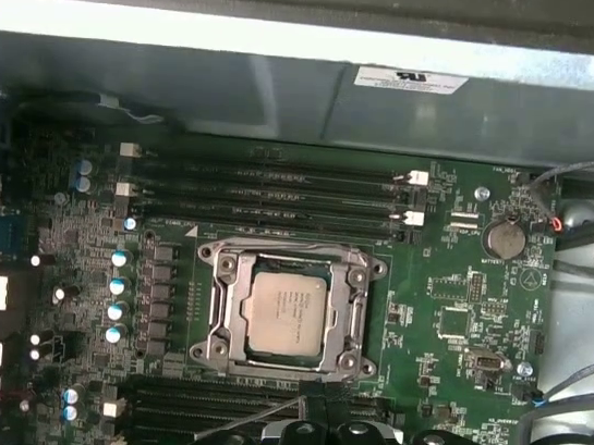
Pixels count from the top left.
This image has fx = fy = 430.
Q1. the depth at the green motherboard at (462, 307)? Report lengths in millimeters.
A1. Approx. 240 millimeters.

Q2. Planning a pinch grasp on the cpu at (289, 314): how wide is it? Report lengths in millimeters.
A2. Approx. 43 millimeters.

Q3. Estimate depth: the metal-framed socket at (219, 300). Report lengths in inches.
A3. Approx. 9.3 inches.

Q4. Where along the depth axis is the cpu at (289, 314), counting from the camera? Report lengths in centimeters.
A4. Approx. 23.1 centimeters.

